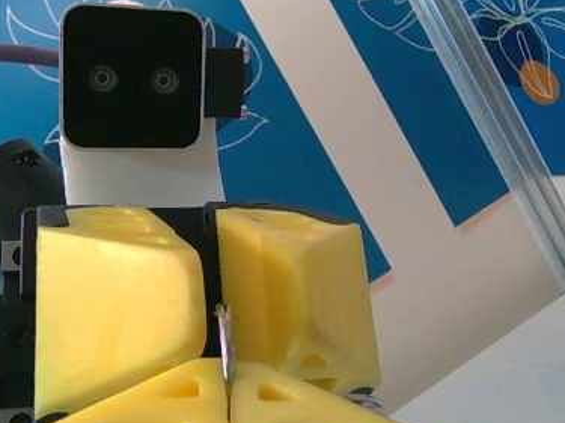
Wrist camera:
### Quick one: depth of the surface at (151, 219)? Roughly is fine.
0.13 metres

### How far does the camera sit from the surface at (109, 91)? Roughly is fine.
0.17 metres

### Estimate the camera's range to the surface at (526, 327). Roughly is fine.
0.78 metres

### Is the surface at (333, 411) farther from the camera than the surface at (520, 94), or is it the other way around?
the surface at (520, 94)

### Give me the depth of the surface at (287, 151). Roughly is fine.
0.77 metres

